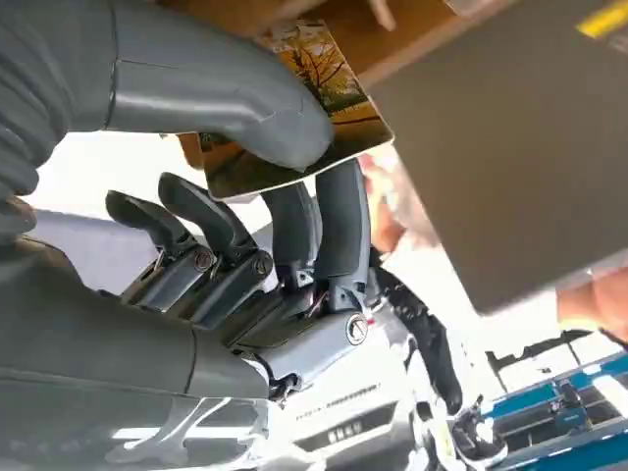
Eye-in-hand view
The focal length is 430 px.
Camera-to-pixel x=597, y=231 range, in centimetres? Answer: 23.1
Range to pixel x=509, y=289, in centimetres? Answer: 24.0
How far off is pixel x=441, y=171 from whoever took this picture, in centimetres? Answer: 29.5
